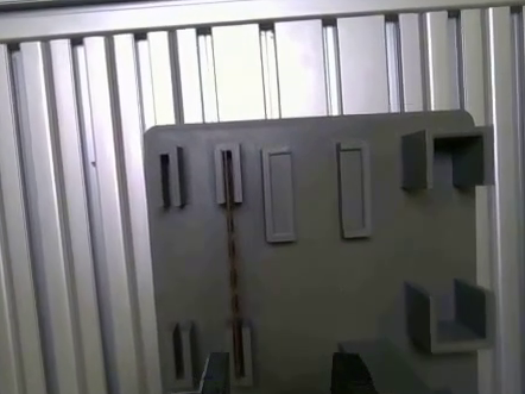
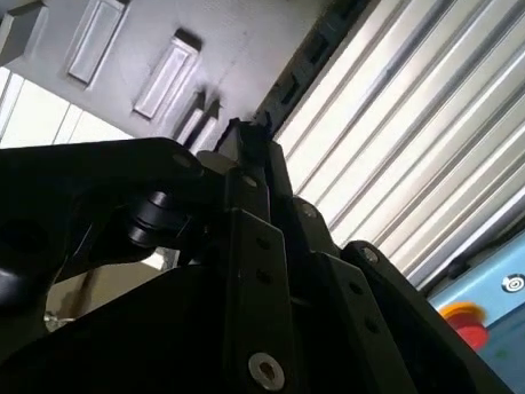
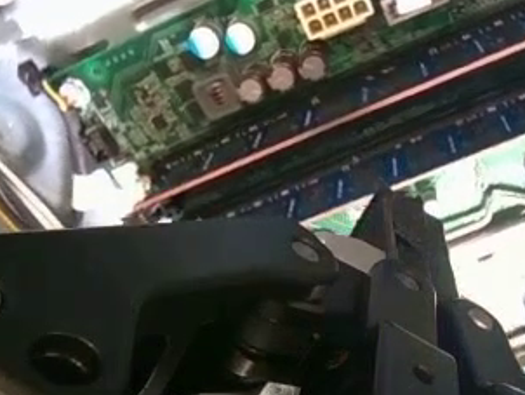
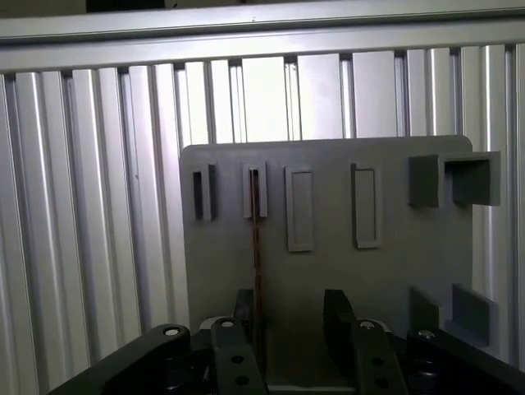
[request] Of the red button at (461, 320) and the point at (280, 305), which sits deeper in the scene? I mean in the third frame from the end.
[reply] the red button at (461, 320)
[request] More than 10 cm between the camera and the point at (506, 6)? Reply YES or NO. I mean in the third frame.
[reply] YES
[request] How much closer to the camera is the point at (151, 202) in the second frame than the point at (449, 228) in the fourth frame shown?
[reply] 12.9 cm
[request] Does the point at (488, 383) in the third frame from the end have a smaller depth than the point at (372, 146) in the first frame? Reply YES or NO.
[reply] YES
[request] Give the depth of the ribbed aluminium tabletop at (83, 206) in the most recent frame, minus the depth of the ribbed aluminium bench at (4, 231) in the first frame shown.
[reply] -5.8 cm
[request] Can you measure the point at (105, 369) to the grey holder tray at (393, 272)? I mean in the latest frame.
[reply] 19.9 cm
